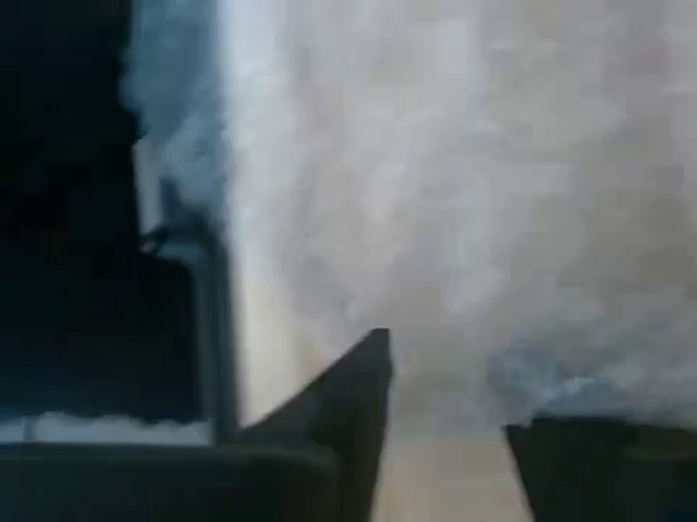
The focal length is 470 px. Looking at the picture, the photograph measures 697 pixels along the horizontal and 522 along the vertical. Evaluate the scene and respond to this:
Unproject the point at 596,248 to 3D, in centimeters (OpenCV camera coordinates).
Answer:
(5.4, -0.3, 9.7)

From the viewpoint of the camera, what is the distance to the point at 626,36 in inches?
3.81

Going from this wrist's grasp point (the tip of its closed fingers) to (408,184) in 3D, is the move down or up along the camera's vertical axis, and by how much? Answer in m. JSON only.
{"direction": "up", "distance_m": 0.040}

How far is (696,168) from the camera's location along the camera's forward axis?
0.088m

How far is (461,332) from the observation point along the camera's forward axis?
116 mm

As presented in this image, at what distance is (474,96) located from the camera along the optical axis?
117 mm

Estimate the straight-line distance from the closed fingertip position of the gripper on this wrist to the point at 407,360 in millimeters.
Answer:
19

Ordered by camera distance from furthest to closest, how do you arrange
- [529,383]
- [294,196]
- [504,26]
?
1. [294,196]
2. [504,26]
3. [529,383]

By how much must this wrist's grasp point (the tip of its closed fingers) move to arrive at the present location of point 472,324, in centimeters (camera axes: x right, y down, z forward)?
(1.0, -0.3, 0.7)

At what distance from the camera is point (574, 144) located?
0.334 ft

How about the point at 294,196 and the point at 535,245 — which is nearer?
the point at 535,245

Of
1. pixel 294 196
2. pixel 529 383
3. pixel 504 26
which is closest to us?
pixel 529 383

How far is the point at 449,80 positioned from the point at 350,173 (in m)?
0.039

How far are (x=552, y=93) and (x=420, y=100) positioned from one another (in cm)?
3.6

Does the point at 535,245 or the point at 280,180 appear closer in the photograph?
the point at 535,245

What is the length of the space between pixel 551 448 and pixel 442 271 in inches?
2.25

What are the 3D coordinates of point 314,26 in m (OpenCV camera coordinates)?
(-0.010, -0.075, 0.152)

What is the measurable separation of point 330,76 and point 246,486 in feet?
0.446

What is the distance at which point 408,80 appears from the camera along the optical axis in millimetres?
130

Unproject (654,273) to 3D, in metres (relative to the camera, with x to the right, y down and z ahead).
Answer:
(0.062, 0.002, 0.089)

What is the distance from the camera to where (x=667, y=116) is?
0.299ft

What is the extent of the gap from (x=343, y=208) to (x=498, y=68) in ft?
0.192

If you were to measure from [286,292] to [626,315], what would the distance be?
0.292 feet

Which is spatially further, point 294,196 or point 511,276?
point 294,196

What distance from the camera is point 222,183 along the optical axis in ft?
0.505

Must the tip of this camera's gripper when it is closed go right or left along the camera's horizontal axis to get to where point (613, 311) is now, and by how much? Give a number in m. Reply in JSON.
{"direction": "right", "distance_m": 0.034}

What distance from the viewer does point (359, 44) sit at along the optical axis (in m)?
0.142
